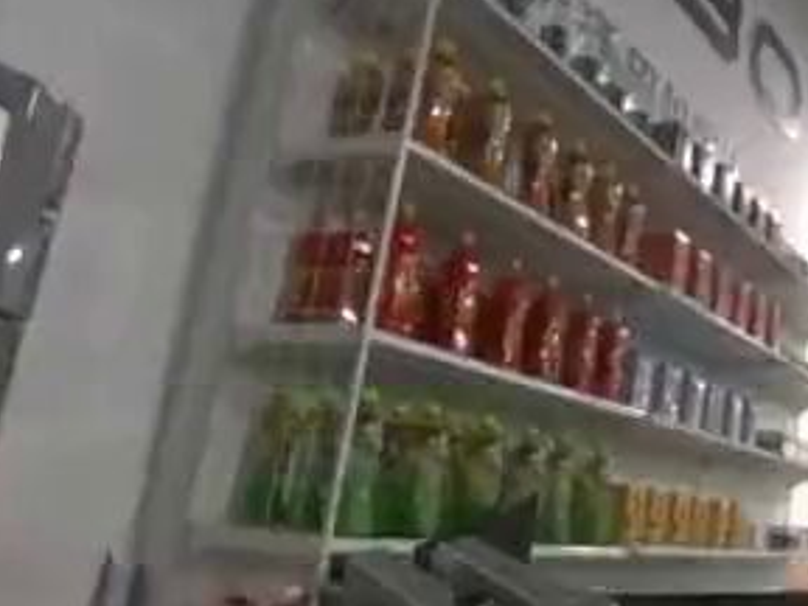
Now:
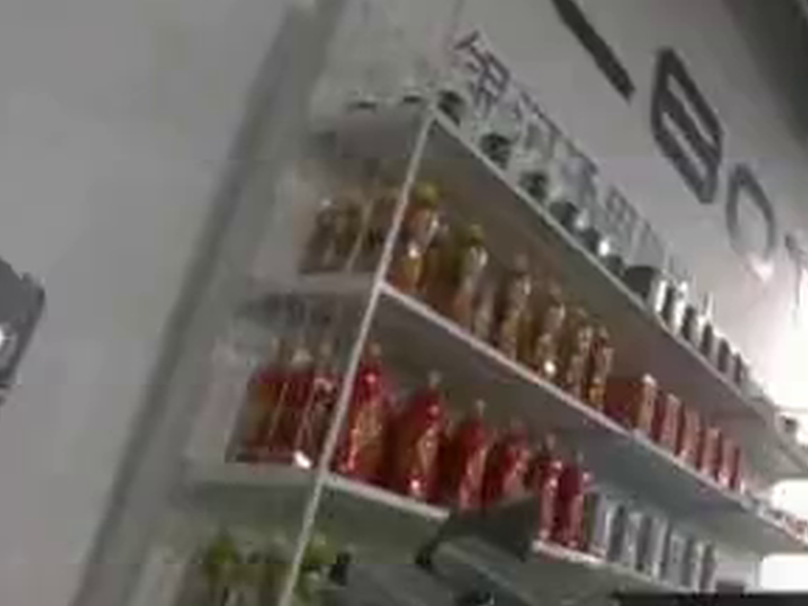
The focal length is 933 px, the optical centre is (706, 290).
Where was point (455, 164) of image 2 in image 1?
[473, 18]
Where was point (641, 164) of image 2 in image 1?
[659, 21]
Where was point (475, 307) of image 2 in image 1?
[504, 165]
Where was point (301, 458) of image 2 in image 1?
[347, 315]
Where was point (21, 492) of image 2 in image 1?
[84, 358]
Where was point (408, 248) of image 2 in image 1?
[432, 106]
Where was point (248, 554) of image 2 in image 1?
[305, 410]
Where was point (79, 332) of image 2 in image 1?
[119, 203]
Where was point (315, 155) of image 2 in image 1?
[329, 18]
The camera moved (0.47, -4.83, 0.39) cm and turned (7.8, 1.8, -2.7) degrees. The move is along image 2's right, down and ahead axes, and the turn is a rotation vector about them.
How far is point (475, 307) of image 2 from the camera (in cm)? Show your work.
Match in image 1: (504, 165)
Lens distortion: small
With the camera's turn undone = (504, 165) rotated by (-7.8, -1.8, 2.7) degrees = (478, 282)
Parallax in y = 282 − 307 = -25 px
Pixels from centre = 282 − 290 = -8 px
Depth = (focal length × move down − pixels from centre × move ahead) ÷ parallax = (933 × (-4.83) − (-8) × 0.39) ÷ (-25) = (-4506.39 − (-3.12)) ÷ (-25) = -4503.27 ÷ (-25) = 180.1 cm
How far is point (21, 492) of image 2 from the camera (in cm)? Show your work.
Match in image 1: (84, 358)
Lens distortion: too large to triangulate
Depth by eye ≈ 130.1 cm
